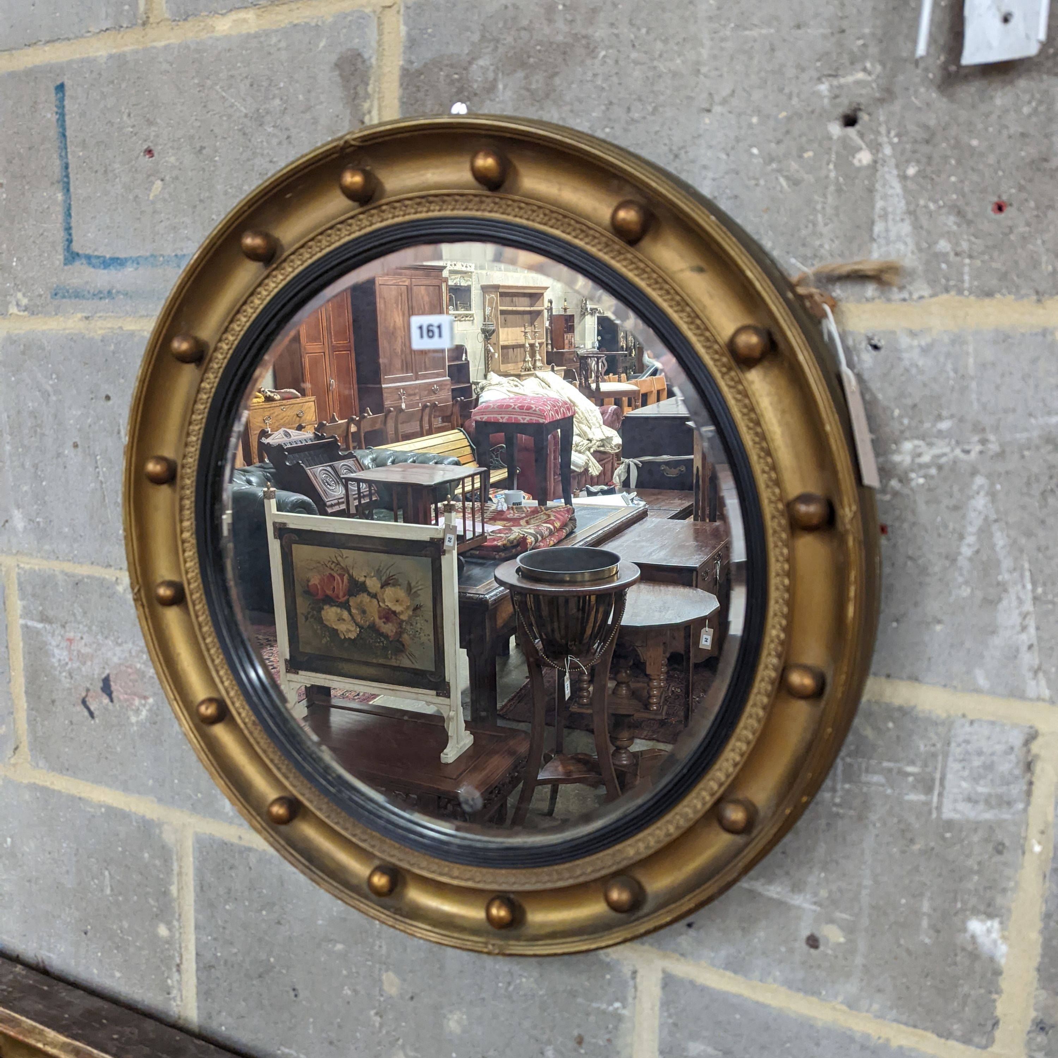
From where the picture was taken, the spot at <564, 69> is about 884 millimetres away.
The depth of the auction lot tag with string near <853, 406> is 825 millimetres.
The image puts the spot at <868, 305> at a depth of 835 millimetres.
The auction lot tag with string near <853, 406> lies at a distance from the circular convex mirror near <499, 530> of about 244 millimetres.
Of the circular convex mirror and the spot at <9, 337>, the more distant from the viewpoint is the spot at <9, 337>.
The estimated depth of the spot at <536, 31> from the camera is 886 millimetres.
